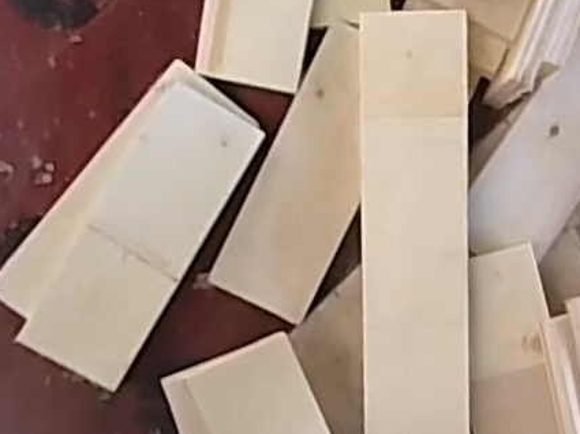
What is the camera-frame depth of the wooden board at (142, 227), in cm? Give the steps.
Edge pixels: (207, 80), (40, 357)
True size parallel to the image plane ≈ 21.1 cm
Size in the image = √((207 − 40)² + (357 − 80)²) = 323 px
Focal length ≈ 850 px
Depth = focal length × true size / size in the image = 850 × 21.1 / 323 = 55.5 cm
